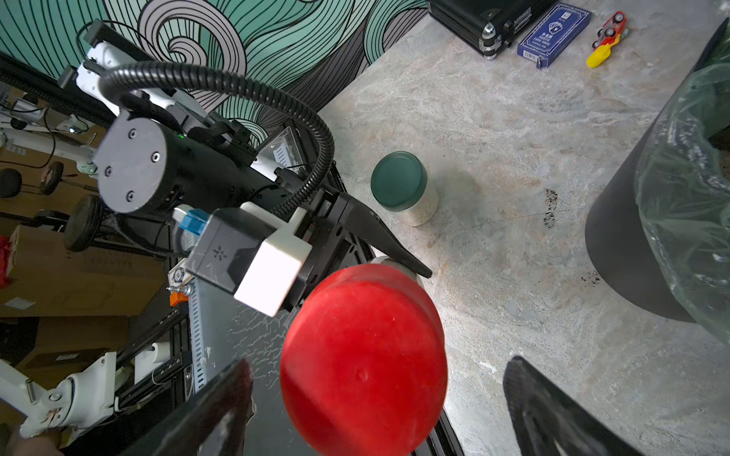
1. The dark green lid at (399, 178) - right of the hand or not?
yes
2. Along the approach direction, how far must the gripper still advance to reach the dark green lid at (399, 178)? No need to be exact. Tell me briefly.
30 cm from the fingertips.
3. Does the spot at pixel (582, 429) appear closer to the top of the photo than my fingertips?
No.
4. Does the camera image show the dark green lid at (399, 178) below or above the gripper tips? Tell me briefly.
In the camera image, the dark green lid at (399, 178) is above the gripper tips.
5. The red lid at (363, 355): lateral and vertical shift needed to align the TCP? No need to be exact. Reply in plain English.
0 cm to the left and 1 cm up to line up with the red lid at (363, 355).
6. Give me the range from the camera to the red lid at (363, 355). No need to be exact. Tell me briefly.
Around 9 cm.
